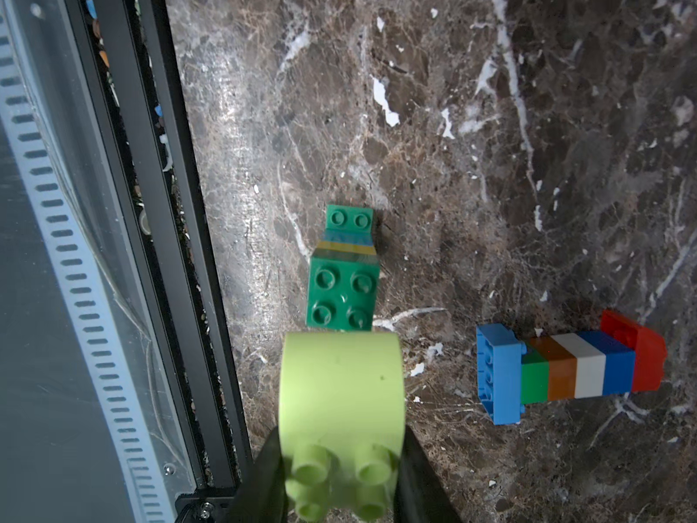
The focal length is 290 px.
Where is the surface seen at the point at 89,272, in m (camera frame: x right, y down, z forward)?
(-0.210, 0.008, 0.229)

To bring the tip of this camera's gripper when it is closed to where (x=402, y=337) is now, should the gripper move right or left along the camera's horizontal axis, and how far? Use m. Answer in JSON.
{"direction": "right", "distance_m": 0.048}

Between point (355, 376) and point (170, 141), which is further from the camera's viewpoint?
point (170, 141)

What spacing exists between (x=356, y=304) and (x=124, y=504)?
35.7cm

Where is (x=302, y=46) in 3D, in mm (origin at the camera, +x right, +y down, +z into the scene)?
(-30, -130, 193)

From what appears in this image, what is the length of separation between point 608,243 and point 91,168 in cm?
38.4

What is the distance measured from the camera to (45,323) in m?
0.240

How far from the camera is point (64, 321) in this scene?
24.0 cm

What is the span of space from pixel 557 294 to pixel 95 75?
36.7cm

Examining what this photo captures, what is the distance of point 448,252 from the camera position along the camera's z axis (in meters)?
0.226

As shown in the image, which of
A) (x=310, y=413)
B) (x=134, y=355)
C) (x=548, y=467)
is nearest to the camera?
(x=310, y=413)

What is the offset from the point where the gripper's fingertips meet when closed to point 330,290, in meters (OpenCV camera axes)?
(-0.005, -0.041, 0.038)

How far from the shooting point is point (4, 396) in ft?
0.851

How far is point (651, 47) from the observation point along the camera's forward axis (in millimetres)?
193

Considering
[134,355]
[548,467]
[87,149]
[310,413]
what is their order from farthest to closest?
[548,467]
[134,355]
[87,149]
[310,413]

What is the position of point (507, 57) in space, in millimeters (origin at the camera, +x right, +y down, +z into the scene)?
(101, -121, 194)

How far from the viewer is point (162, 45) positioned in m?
0.194

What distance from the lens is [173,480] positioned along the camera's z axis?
280mm

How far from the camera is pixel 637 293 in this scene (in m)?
0.233

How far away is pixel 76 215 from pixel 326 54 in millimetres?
212

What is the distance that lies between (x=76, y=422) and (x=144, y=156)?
0.246m

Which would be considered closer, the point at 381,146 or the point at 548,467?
the point at 381,146

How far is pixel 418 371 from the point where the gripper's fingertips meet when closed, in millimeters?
174

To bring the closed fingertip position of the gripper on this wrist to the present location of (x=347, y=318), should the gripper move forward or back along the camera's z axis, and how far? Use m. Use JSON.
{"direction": "forward", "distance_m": 0.037}

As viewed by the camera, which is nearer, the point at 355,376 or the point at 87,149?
the point at 355,376

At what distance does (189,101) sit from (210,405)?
23.5cm

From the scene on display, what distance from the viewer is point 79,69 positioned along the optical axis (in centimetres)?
19.4
